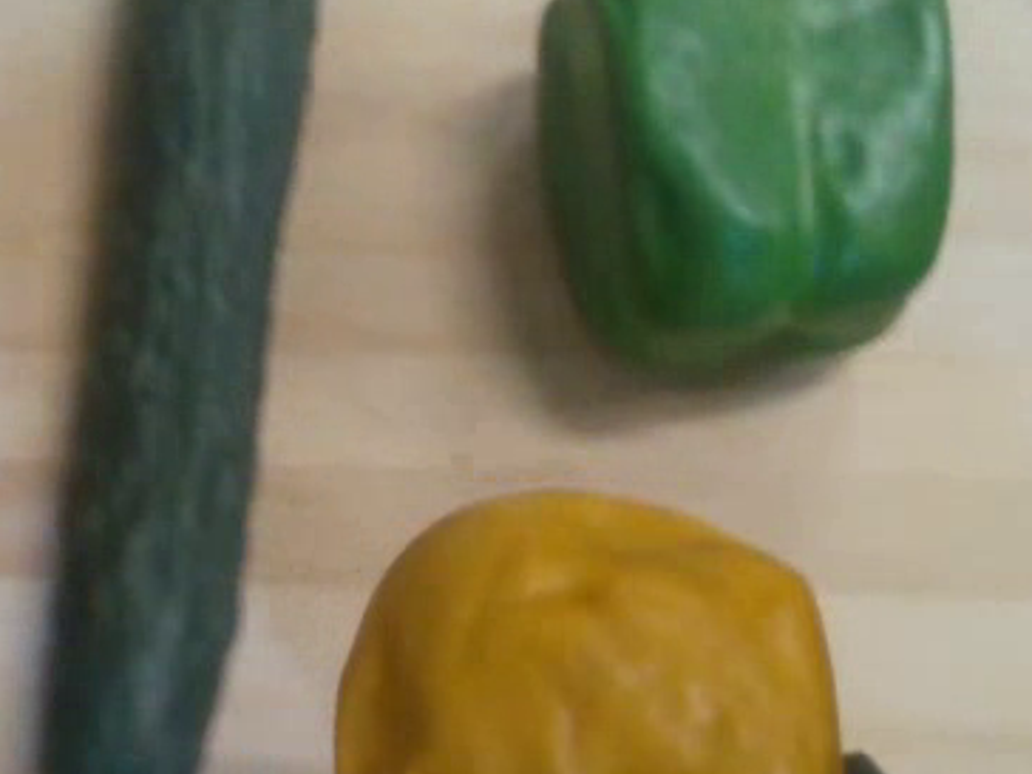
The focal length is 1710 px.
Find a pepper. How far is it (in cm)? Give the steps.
Pixel: (752, 117)
Edges: (537, 136), (951, 136)
Apparent span = 951 - 537 = 414 px
Real span ≈ 7.3 cm
Depth = focal length × real span / apparent span = 1710 × 7.3 / 414 = 30.2 cm
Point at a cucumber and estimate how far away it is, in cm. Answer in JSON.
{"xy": [171, 460], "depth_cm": 33.0}
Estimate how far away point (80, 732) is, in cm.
32.6
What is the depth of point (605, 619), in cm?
16.7
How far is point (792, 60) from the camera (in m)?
0.30
